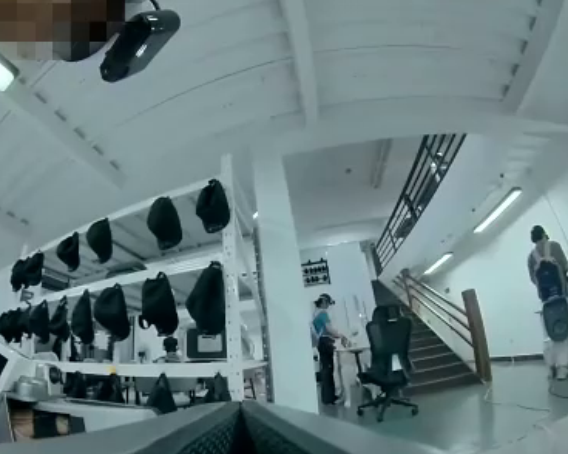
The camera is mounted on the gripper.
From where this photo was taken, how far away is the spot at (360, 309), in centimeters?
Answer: approx. 327.9 cm
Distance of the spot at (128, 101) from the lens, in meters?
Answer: approx. 1.584 m
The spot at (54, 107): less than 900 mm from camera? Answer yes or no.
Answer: no
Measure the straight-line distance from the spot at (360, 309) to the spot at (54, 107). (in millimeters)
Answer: approx. 4196 mm
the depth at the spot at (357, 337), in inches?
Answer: approx. 128.3 in
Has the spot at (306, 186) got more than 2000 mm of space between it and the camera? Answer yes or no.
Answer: yes
